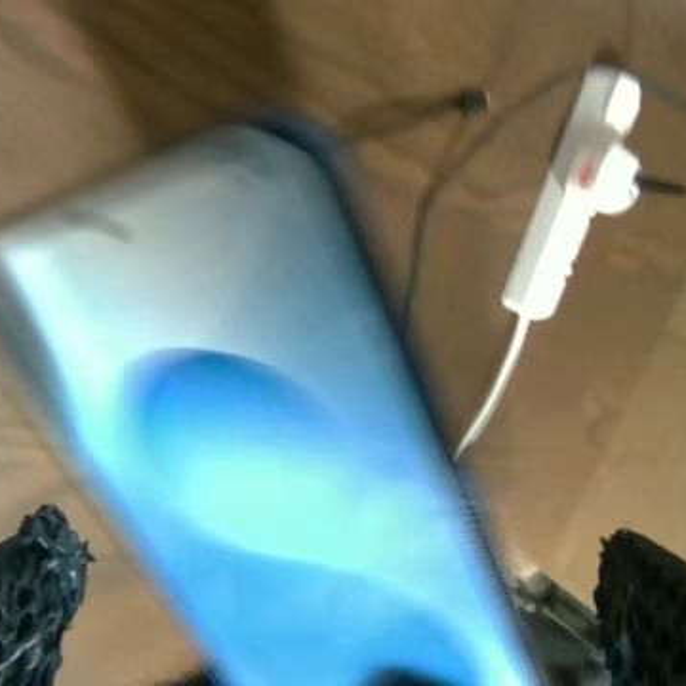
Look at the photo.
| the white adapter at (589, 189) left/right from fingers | Right 7 inches. |
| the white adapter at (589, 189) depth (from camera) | 18 inches. |
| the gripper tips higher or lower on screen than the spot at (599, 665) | Higher. |
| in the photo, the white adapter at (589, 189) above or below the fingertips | Above. |
